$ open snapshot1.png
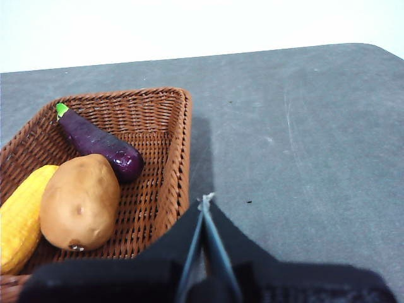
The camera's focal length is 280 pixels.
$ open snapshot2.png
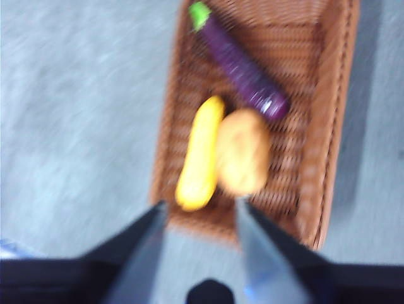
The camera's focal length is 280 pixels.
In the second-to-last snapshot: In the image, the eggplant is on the left.
